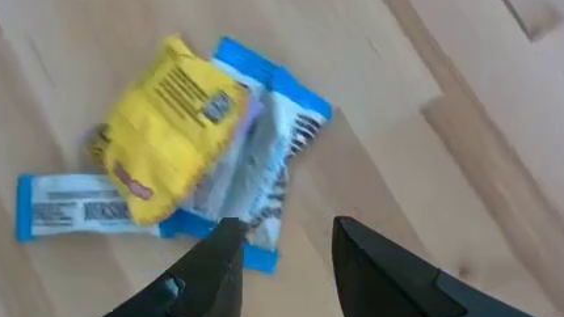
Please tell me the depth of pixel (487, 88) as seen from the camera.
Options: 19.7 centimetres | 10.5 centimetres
19.7 centimetres
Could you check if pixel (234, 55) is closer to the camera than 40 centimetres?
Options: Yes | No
Yes
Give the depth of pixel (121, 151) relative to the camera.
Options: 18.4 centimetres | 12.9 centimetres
18.4 centimetres
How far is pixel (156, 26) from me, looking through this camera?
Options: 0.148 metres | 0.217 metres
0.217 metres
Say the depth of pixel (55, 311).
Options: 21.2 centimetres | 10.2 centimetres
21.2 centimetres
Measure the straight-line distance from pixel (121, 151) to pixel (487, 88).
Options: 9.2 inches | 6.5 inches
6.5 inches
